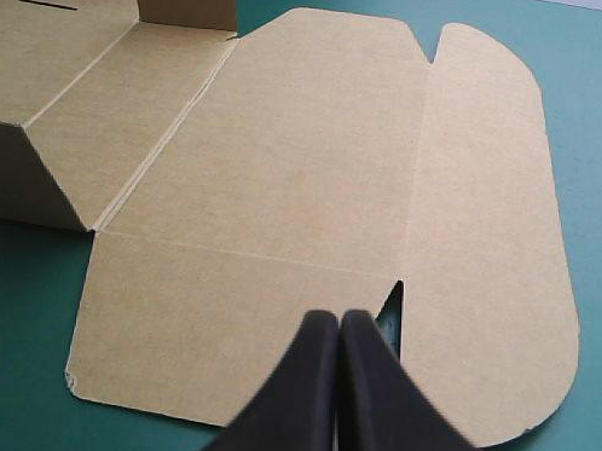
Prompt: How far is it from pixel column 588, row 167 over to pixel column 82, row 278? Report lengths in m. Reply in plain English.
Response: They're about 0.359 meters apart.

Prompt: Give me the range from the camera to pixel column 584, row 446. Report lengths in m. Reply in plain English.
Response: About 0.283 meters from the camera.

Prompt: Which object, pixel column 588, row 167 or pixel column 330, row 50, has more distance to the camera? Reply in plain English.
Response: That would be pixel column 330, row 50.

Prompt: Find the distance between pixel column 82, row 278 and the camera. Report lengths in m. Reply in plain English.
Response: Pixel column 82, row 278 sits about 0.345 meters away.

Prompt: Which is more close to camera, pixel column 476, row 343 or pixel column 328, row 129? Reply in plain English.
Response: Pixel column 476, row 343 is nearer.

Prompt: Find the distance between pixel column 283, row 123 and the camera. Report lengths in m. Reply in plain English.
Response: I'd estimate 0.460 meters.

